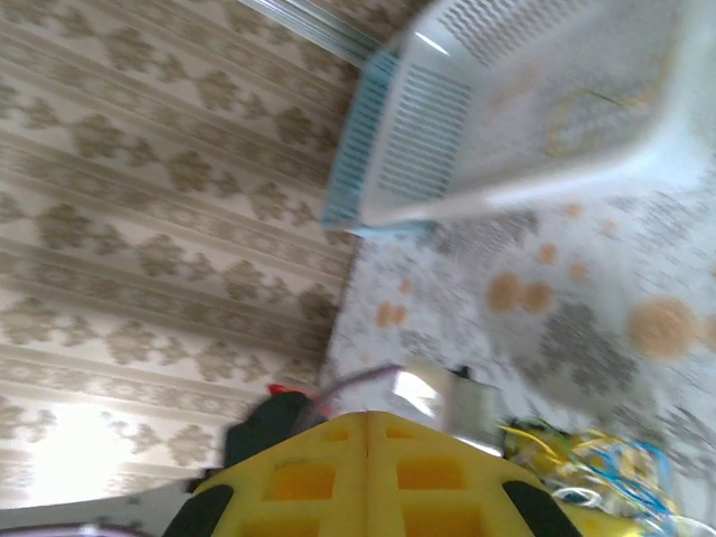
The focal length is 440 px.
From the surface at <581, 196> to the surface at <270, 121> it is 54.7 cm.
Straight-line distance, the surface at <241, 316> to the surface at <131, 506>: 44.8 cm.
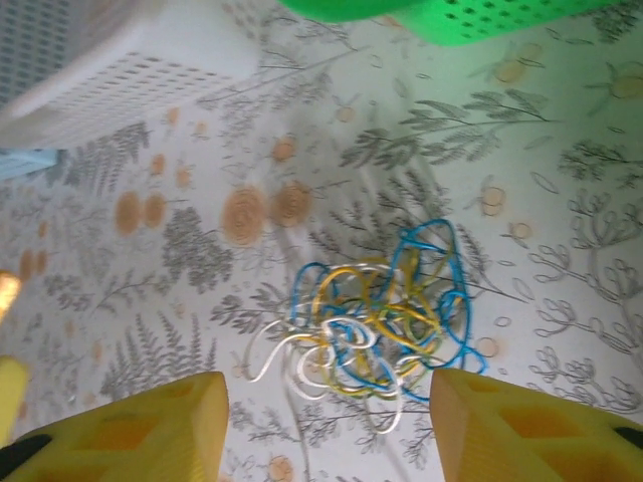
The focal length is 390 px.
From the surface at <512, 362> to the surface at <248, 211> it is 18.1 cm.
Straight-line distance, the surface at <331, 424> to the surface at <351, 100>: 18.5 cm.
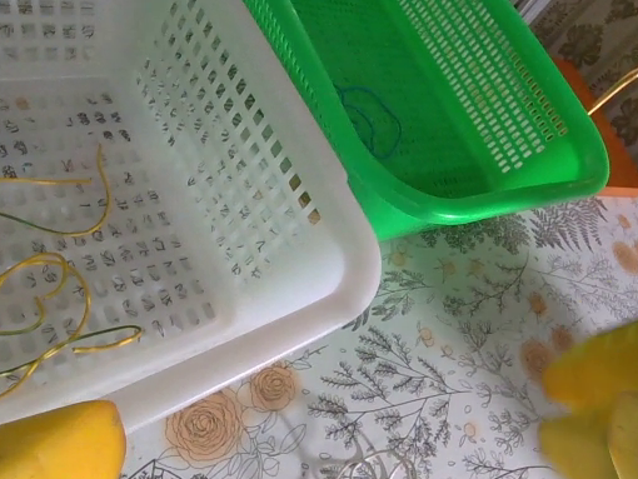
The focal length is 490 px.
From the surface at <455, 16> to the surface at <423, 467> it is 41.3 cm.
Straight-line distance, the surface at <305, 324> to the surface at <468, 120>: 35.6 cm.
